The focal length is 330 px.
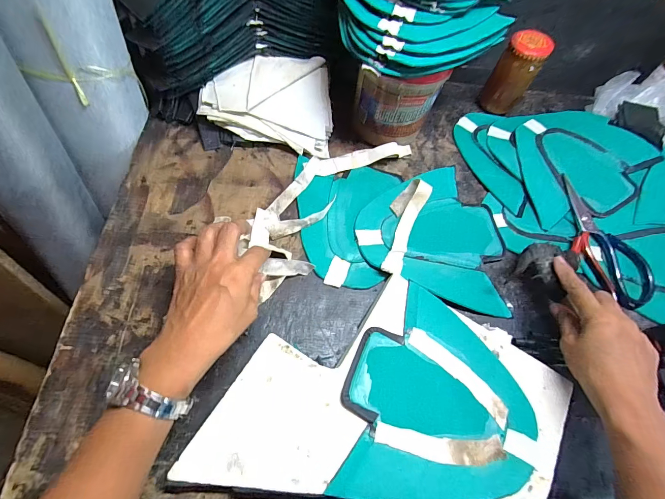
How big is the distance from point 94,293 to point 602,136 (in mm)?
718

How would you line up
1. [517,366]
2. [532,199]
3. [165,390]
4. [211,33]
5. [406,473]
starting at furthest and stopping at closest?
[532,199] > [211,33] > [517,366] > [406,473] > [165,390]

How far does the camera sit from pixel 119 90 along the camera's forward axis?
0.414 meters

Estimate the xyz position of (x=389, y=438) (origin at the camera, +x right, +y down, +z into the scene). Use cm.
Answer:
(5.2, 17.4, 30.3)

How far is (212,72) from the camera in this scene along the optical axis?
1.478ft

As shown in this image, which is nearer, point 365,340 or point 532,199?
point 365,340

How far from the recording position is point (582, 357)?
31.7cm

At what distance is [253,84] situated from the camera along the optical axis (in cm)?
44.3

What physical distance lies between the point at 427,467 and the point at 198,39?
542 mm

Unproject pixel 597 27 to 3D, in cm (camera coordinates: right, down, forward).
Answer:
(42.9, -36.0, 53.4)

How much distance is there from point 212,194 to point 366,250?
0.214 metres

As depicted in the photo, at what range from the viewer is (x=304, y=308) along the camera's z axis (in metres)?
0.380

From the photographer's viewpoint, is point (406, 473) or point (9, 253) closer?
point (406, 473)

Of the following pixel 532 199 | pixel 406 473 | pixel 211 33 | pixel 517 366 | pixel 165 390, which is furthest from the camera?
pixel 532 199

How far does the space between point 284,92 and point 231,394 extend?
38.0cm

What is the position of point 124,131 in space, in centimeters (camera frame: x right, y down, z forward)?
(-28.0, -15.9, 44.5)

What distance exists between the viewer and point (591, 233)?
450mm

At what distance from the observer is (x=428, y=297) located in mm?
374

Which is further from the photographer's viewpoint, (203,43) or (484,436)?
(203,43)

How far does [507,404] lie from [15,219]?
64.4cm

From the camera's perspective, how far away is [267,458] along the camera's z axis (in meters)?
0.291

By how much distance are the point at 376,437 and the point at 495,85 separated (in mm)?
538

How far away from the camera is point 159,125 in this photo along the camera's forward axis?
479 millimetres
